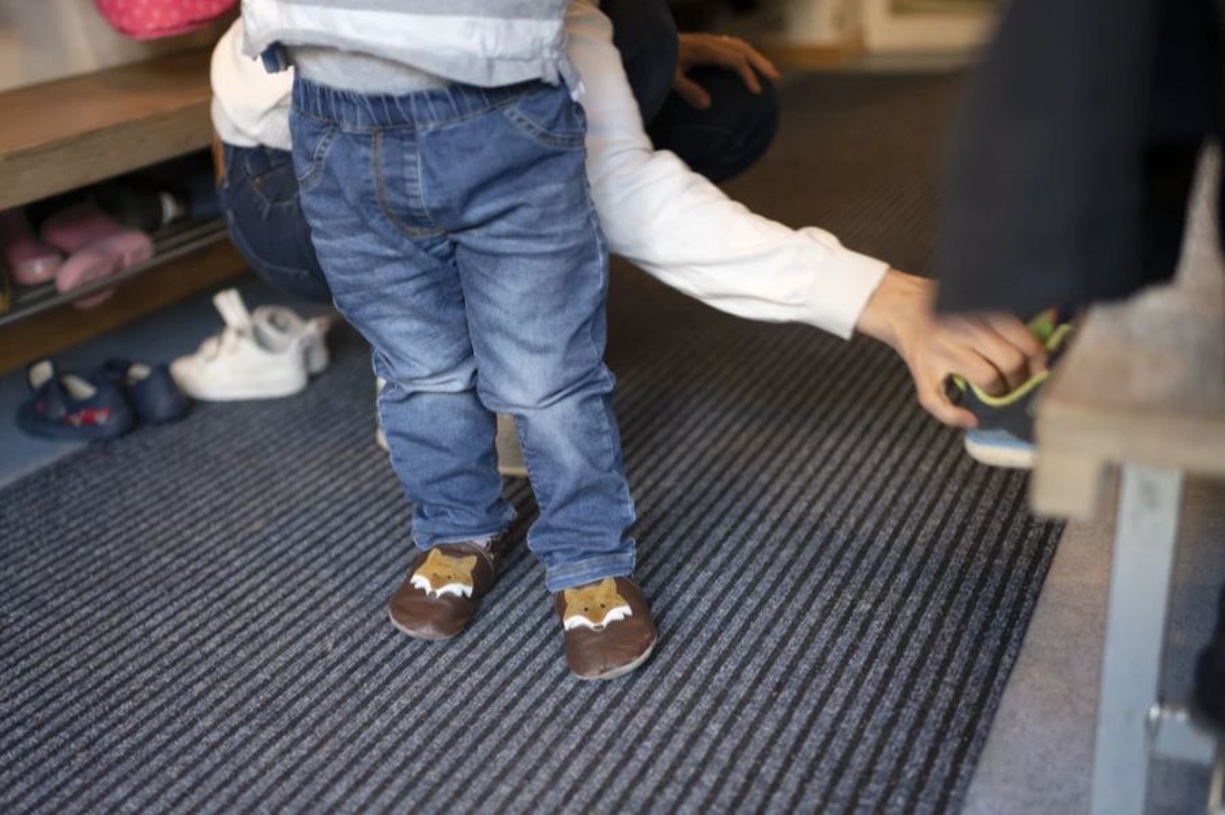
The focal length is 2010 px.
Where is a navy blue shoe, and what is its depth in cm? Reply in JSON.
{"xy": [1013, 406], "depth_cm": 140.7}
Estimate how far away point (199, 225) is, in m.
2.11
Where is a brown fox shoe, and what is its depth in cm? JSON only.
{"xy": [444, 588], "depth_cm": 155.3}
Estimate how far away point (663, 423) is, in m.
1.85
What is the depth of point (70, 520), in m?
1.76
